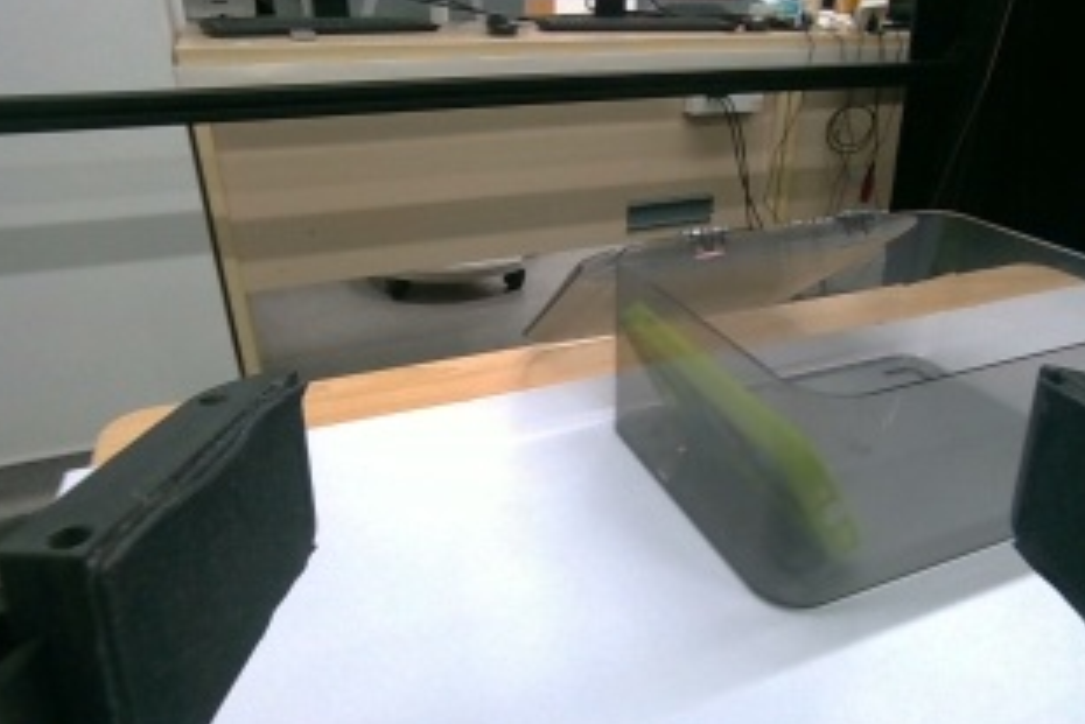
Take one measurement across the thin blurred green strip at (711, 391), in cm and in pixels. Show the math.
Real size ≈ 14.3 cm
Opposite edges: (628, 310), (858, 535)
Apparent size = √((858 - 628)² + (535 - 310)²) = 322 px
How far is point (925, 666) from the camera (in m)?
0.28
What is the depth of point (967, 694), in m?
0.27
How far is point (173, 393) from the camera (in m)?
1.39
